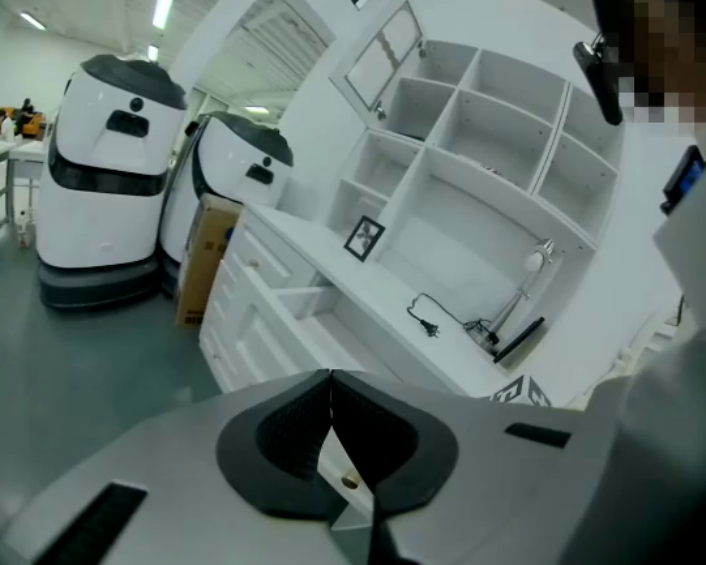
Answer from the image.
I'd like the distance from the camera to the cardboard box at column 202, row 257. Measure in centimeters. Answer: 65.3
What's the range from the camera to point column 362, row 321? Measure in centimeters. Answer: 50.4
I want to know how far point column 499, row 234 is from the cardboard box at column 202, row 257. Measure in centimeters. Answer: 122.7
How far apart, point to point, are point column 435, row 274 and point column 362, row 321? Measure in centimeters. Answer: 51.5
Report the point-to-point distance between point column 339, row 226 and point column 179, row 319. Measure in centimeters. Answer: 93.3
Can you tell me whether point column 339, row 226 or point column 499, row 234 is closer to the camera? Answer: point column 499, row 234
